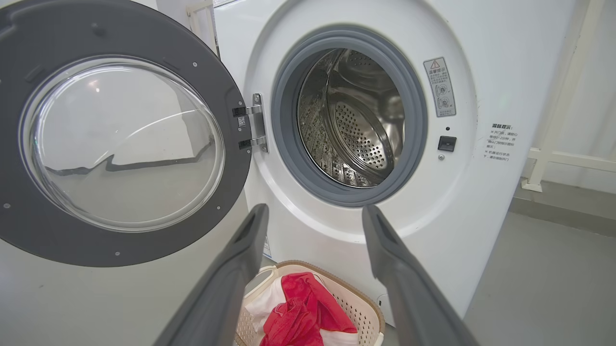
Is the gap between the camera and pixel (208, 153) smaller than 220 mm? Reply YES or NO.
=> NO
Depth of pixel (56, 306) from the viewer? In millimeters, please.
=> 630
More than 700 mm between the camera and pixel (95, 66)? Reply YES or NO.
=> NO
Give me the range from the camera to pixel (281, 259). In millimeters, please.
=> 697
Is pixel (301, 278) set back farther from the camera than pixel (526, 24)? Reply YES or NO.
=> YES
